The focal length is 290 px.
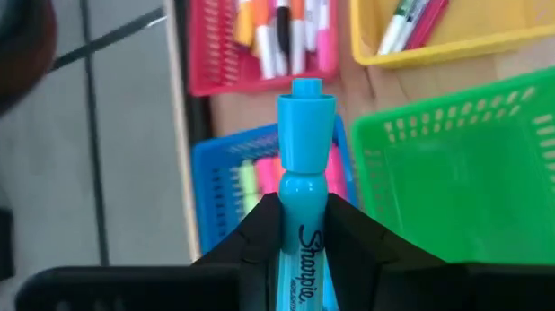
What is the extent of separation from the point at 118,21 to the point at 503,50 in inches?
73.56

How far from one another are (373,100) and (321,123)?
149 mm

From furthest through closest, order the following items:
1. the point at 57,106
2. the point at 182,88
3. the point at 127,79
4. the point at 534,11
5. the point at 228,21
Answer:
the point at 57,106, the point at 127,79, the point at 182,88, the point at 228,21, the point at 534,11

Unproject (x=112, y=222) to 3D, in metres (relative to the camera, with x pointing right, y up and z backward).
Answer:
(-0.859, -0.351, -1.500)

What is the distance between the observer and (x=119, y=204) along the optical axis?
1.483 m

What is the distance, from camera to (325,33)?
0.732 feet

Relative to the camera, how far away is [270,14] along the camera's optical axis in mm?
240

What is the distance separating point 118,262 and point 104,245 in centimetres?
13.6

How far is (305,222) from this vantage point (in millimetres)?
91

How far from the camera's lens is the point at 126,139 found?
58.89 inches

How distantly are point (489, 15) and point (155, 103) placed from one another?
4.737 feet

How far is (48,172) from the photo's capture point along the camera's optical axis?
69.11 inches

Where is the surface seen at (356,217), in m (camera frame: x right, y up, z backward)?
(0.023, -0.018, -0.083)

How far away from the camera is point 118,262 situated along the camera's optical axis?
1466 mm

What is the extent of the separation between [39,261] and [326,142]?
7.532ft

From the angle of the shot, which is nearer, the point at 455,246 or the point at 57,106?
the point at 455,246

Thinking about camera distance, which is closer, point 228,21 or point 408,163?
point 408,163

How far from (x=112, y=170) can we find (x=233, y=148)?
1.554m

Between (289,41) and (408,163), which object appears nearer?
(408,163)

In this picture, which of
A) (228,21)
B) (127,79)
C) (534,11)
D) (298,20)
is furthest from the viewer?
(127,79)

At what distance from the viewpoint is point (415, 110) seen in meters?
0.158

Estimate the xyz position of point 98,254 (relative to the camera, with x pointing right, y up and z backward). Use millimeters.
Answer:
(-955, -531, -1530)

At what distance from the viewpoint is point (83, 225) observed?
1597mm
